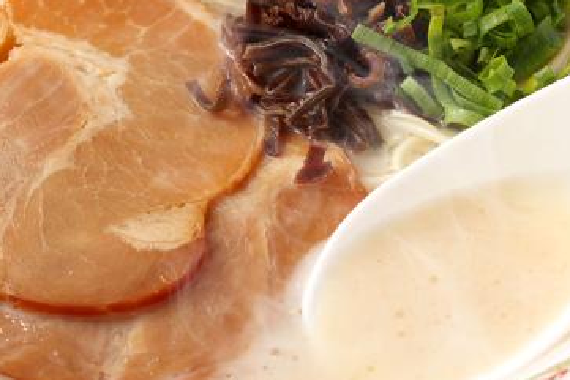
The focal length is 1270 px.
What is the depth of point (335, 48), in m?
0.285
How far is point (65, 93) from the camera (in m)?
0.269
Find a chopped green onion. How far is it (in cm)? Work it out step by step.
Location: (427, 65)
Edge pixels: (356, 29), (502, 104)
Size in pixels = sqrt((502 - 356)^2 + (104 - 29)^2) = 164 px
Actual size: about 3.6 cm
Depth = focal length * actual size / size in pixels = 1270 * 3.6 / 164 = 27.9 cm
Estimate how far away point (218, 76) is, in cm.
28.4
